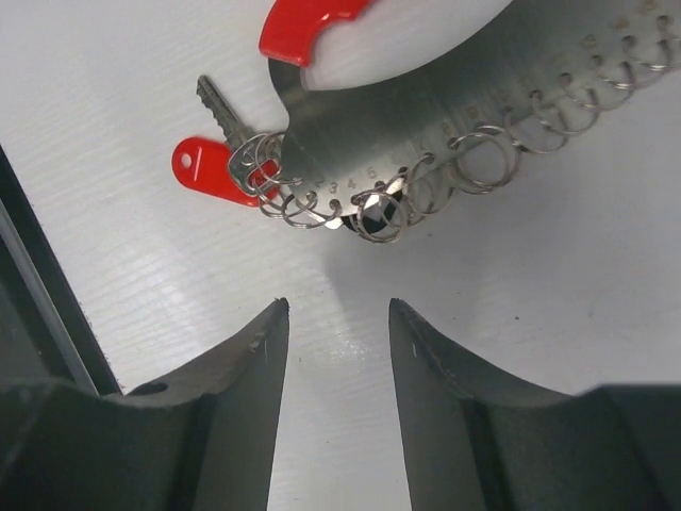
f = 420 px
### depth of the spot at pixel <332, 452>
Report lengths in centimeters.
approx. 19.7 centimeters

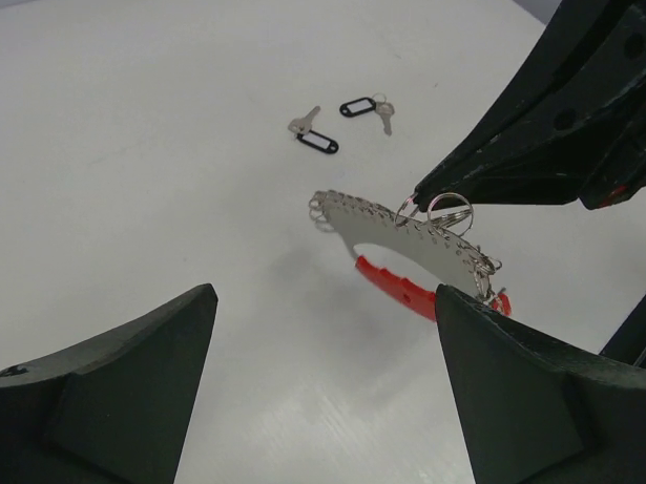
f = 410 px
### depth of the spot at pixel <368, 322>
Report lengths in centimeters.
approx. 36.6 centimeters

